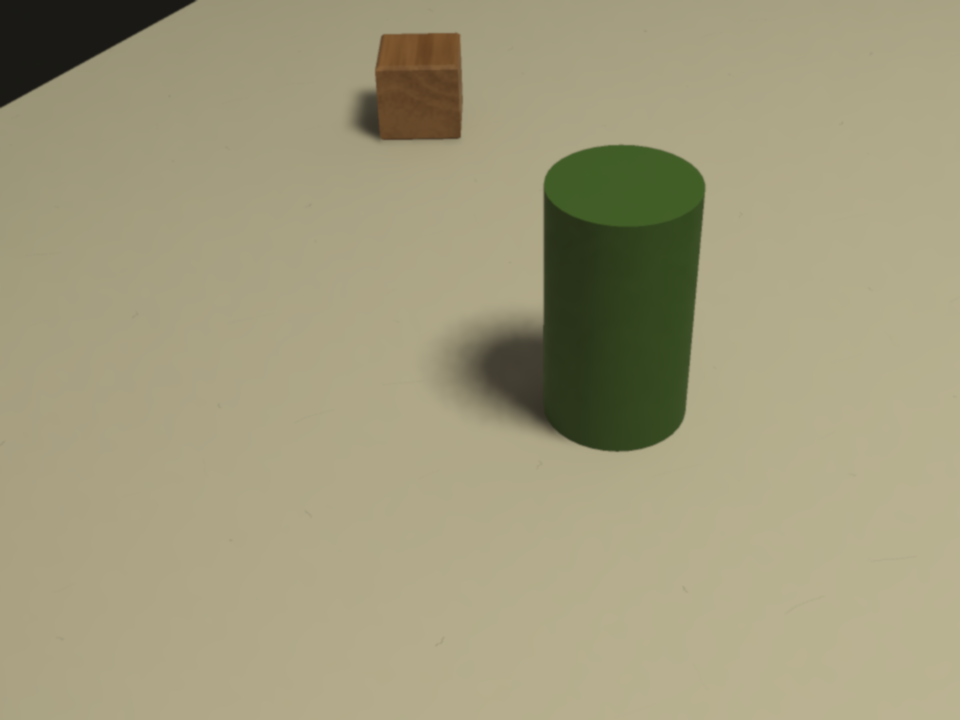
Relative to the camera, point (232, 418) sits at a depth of 43.1 cm.
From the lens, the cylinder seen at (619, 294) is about 37.7 cm away.
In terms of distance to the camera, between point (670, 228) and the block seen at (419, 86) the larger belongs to the block seen at (419, 86).
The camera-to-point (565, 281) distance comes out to 38.3 cm.
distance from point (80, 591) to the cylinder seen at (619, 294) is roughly 17.4 cm
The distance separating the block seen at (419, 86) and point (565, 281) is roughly 20.6 cm.
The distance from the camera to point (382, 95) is 56.3 cm.
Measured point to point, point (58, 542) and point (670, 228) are 19.9 cm apart.
